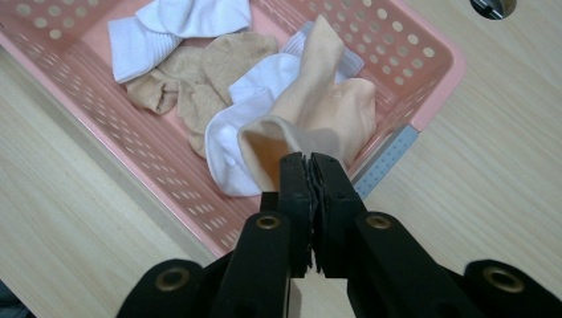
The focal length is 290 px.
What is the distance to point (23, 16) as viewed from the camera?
22.9 centimetres

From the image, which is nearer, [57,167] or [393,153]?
[393,153]

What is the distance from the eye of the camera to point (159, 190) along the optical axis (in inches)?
6.95

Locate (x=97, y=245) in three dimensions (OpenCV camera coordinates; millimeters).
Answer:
(-161, 77, 251)

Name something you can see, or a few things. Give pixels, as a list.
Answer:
- basket (424, 85)

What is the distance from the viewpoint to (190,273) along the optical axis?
57mm

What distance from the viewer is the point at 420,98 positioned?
0.679 ft

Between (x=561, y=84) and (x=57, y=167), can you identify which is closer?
(x=57, y=167)

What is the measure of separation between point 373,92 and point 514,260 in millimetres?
200

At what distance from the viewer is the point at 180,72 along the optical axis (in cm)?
26.6

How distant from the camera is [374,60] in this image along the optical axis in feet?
0.854

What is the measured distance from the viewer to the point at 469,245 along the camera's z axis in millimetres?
260

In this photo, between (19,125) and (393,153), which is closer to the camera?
(393,153)

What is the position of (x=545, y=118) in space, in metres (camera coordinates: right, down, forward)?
(0.258, -0.039, 0.279)

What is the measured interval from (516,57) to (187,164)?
0.340 m

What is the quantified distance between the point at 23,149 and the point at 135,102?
0.113m

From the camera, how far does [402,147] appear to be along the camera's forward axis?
0.186 meters

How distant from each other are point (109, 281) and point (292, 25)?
0.945ft
